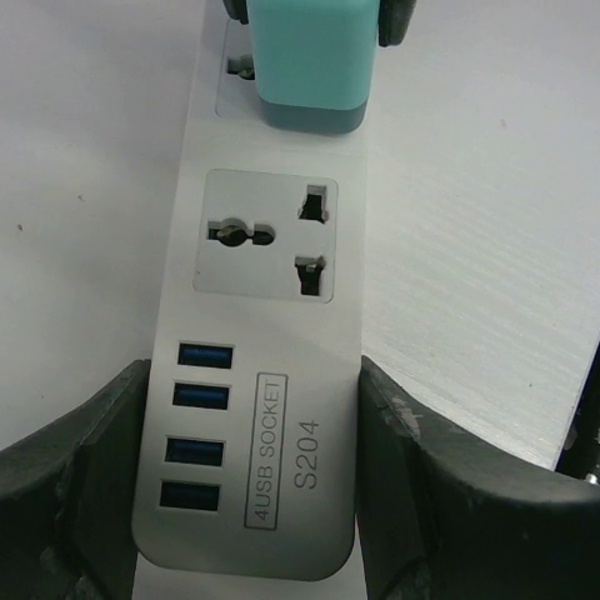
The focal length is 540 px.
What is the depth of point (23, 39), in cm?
18.8
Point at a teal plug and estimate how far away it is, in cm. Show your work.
Location: (310, 34)
Endpoints: (254, 66), (371, 66)
Size in pixels = 371 - 254 = 117 px
Physical size ≈ 2.6 cm
Depth = focal length × physical size / size in pixels = 540 × 2.6 / 117 = 12.0 cm
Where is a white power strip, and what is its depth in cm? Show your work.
Location: (248, 446)
Endpoints: (164, 281), (362, 304)
Size in pixels = √((362 - 164)² + (304 - 281)²) = 199 px
Physical size ≈ 4.7 cm
Depth = focal length × physical size / size in pixels = 540 × 4.7 / 199 = 12.8 cm
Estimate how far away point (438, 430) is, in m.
0.09
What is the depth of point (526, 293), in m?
0.16
